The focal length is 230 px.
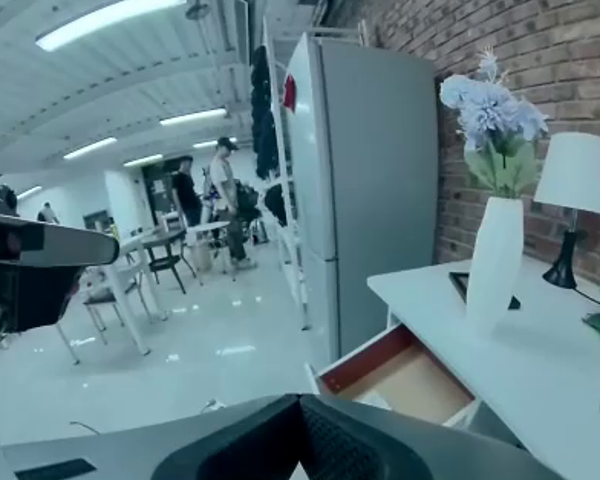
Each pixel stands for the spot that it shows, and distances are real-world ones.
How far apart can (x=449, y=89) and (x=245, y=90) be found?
452.2cm

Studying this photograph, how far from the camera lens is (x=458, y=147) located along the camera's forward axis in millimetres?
865

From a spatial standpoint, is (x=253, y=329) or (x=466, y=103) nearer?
(x=466, y=103)

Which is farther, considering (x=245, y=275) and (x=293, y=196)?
(x=245, y=275)

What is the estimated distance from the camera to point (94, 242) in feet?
0.503

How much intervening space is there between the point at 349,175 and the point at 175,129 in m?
4.451

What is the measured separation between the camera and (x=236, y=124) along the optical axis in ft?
13.812

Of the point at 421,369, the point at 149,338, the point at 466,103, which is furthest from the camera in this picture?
the point at 149,338

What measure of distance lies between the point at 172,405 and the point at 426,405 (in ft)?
4.221

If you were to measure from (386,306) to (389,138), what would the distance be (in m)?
0.740

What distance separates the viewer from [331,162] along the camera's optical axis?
32.73 inches

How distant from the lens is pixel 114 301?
1411mm

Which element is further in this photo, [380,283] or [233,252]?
[233,252]

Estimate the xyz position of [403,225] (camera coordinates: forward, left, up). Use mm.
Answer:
(948, -440, 71)

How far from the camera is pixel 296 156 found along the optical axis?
1.120 meters

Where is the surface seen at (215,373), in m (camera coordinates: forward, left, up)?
(1.235, 0.537, -0.812)

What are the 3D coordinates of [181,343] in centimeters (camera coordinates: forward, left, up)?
(156.2, 92.8, -77.0)

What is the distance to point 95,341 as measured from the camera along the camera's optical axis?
159.9 centimetres

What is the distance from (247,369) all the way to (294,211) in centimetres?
100.6

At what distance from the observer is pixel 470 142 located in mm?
249

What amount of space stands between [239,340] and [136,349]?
87.5 cm

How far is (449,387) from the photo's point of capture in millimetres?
414

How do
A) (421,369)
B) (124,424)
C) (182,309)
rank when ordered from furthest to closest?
(182,309)
(124,424)
(421,369)
